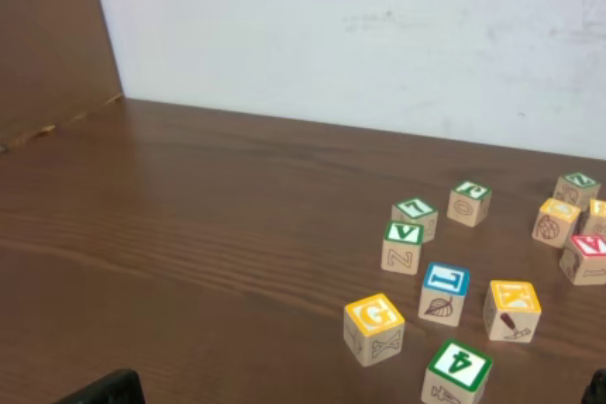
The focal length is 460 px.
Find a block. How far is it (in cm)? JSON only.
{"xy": [458, 369], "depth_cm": 26.3}
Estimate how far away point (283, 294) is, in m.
0.350
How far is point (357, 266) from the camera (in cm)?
38.2
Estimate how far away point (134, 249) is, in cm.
39.0
